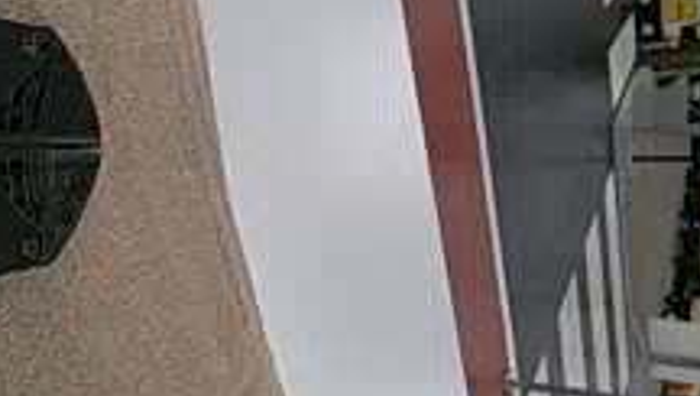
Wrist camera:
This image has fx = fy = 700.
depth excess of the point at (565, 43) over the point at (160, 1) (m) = 4.46
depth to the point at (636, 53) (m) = 7.99
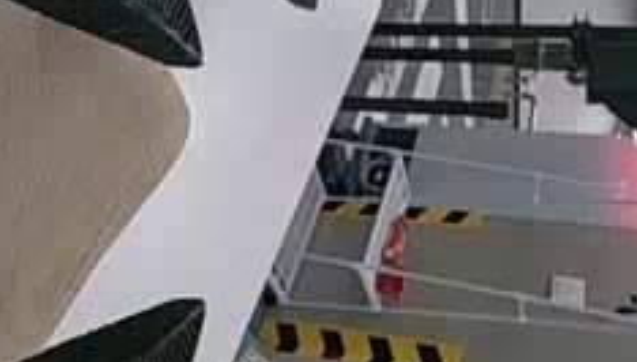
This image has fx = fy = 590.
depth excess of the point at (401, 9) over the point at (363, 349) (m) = 1.79
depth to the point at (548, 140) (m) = 2.69
